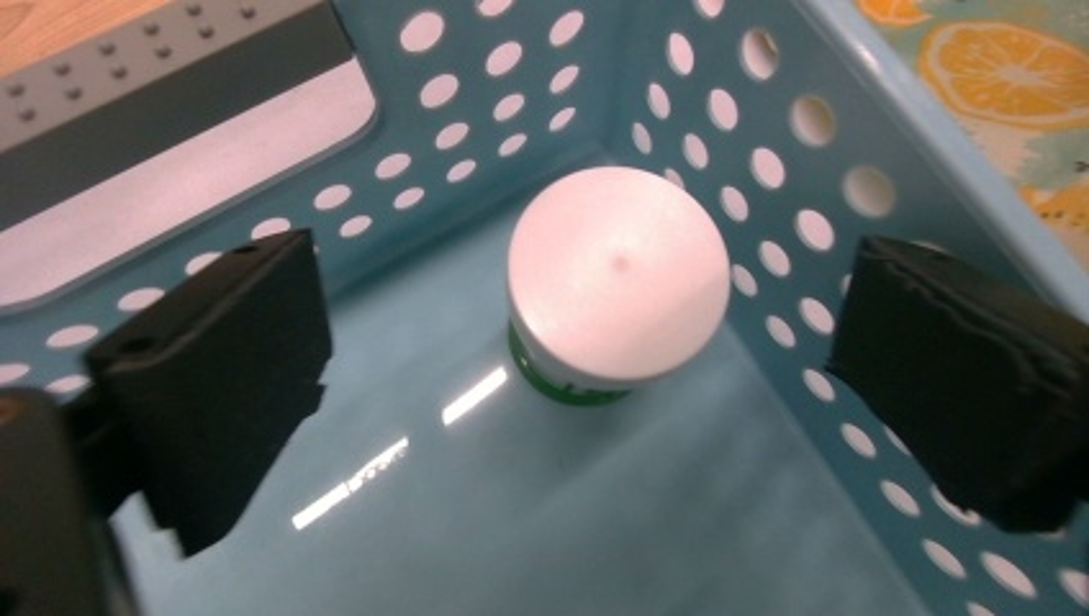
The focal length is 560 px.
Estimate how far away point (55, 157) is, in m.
0.08
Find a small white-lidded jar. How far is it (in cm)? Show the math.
Pixel: (612, 273)
Edges: (507, 278), (728, 278)
Size in pixels = 728 - 507 = 221 px
True size ≈ 4.0 cm
Depth = focal length × true size / size in pixels = 560 × 4.0 / 221 = 10.1 cm
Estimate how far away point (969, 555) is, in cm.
11.4
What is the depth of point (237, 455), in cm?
6.9
